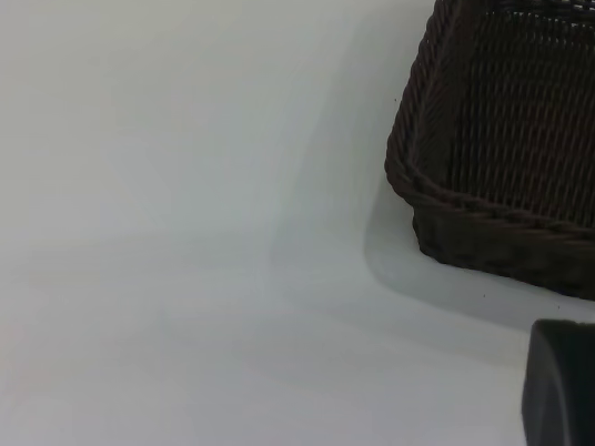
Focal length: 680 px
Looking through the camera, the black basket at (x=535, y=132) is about 51 cm away.
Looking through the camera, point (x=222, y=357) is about 44 cm away.
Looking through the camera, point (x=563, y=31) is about 57 cm away.
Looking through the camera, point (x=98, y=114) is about 55 cm away.
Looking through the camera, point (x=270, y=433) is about 41 cm away.
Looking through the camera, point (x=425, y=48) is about 43 cm away.
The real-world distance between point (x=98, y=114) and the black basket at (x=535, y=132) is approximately 34 cm.
